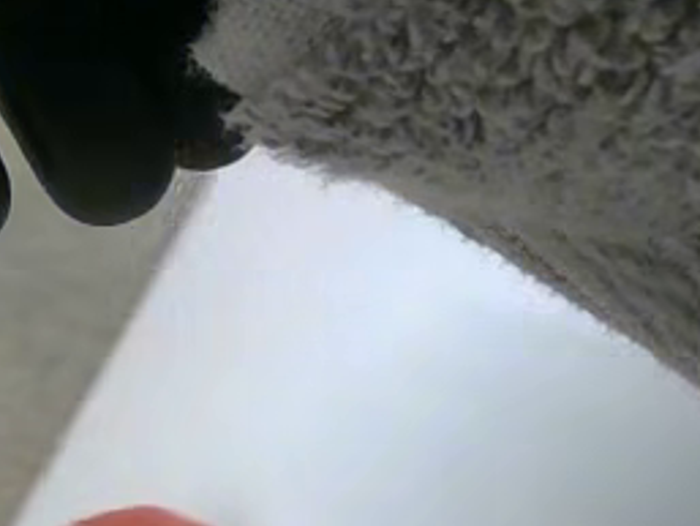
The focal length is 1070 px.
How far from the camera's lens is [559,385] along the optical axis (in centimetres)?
33.5

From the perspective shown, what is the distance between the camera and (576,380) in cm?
33.0

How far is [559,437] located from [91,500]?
1.008ft

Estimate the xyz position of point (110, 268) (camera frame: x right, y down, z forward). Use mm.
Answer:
(-143, 3, 624)

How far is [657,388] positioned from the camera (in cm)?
30.6

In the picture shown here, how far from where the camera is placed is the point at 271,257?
0.526 meters

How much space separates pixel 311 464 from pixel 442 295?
3.22 inches

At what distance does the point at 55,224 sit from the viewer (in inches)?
23.71

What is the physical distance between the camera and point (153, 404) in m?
0.549

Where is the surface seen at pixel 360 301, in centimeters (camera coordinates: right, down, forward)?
(0.3, 1.5, 44.2)

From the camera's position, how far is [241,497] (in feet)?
1.435

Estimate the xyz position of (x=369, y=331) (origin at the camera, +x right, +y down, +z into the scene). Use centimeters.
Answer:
(0.7, 2.7, 42.6)

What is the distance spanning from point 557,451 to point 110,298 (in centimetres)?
36.7

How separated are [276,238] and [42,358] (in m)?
0.177

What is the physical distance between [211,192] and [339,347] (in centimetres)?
22.1

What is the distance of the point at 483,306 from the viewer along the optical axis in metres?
0.380

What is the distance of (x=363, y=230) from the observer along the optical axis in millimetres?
468
